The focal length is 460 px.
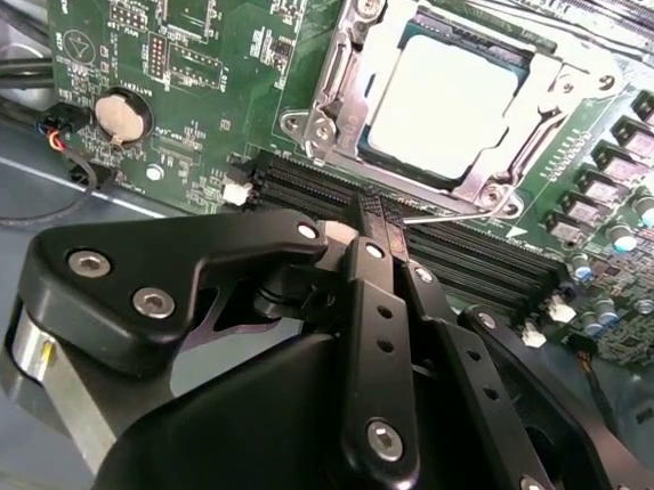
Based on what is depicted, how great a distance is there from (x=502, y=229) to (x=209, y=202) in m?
0.130

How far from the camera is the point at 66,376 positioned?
6.9 centimetres

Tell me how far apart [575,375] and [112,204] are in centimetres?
23.6

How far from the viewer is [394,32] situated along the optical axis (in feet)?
0.469

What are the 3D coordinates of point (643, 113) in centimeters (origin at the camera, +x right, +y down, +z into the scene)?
(10.5, -4.4, 14.8)

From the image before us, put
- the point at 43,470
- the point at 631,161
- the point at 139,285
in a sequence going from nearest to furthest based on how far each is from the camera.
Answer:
the point at 139,285, the point at 43,470, the point at 631,161

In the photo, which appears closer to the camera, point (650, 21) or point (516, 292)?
point (650, 21)

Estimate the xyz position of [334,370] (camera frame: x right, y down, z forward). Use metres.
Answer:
(0.001, 0.022, 0.078)

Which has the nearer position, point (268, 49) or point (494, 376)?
point (494, 376)

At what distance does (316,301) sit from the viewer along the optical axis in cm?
11.2

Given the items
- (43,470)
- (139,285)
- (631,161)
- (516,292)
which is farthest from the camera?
(516,292)

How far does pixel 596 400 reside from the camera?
0.204 m

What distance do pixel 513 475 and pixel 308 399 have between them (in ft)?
0.106

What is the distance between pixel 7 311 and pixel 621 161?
0.221 meters

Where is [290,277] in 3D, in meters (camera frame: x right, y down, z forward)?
(-0.009, 0.008, 0.108)

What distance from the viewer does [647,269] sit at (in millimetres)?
190

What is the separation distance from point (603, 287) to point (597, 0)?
0.123 meters

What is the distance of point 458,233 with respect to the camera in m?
0.194

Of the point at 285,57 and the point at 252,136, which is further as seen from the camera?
the point at 252,136

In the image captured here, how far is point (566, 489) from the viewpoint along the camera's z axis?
0.272ft

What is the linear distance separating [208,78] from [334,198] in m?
0.068

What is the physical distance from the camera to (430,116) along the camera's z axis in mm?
157

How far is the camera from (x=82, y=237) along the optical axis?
0.077 metres
